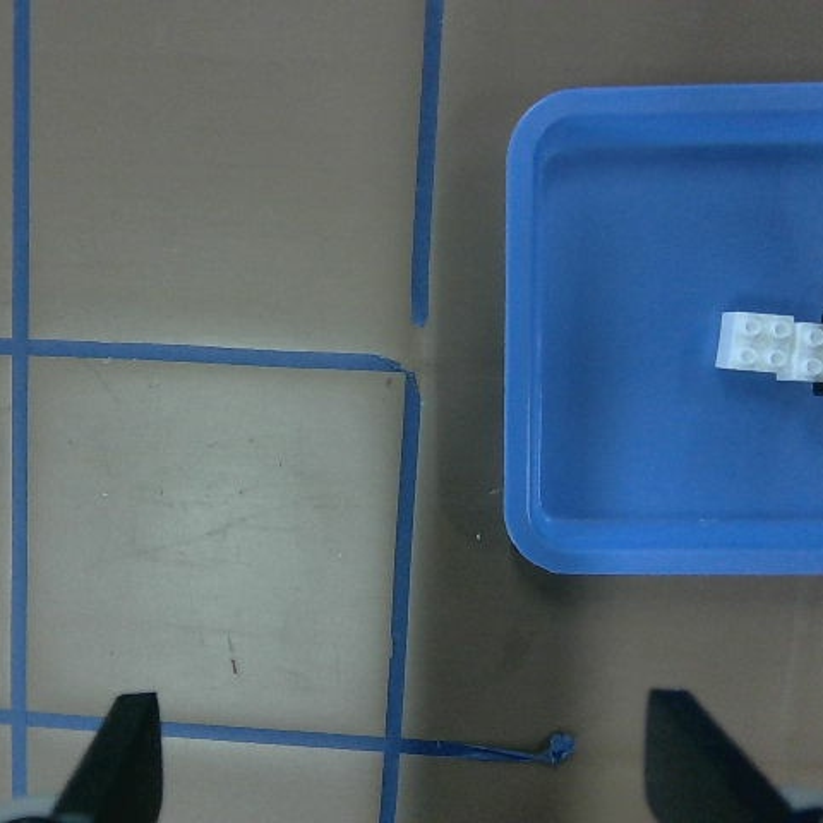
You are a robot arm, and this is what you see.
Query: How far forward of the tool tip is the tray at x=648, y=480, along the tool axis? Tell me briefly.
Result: Around 31.4 cm to go.
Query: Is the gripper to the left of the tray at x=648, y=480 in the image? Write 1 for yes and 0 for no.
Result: 1
